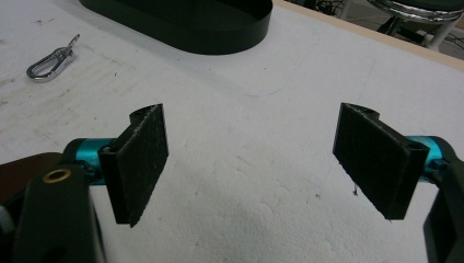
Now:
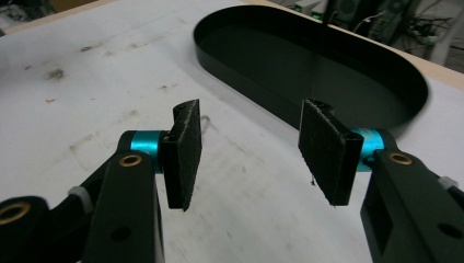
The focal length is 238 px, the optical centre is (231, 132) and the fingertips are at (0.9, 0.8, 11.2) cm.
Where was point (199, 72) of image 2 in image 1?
[80, 10]
